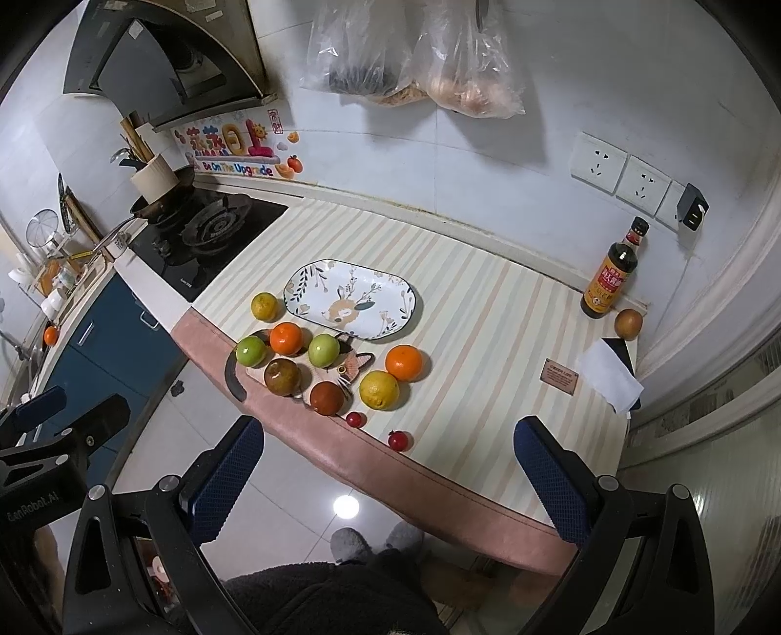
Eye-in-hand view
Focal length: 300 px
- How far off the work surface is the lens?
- 48.4cm
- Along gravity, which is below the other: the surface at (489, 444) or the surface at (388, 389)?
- the surface at (489, 444)
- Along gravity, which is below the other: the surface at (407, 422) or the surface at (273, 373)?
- the surface at (407, 422)
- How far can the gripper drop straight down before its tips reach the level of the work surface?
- 35.6cm
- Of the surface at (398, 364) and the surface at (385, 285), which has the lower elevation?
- the surface at (385, 285)
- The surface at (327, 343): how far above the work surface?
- 4.8cm
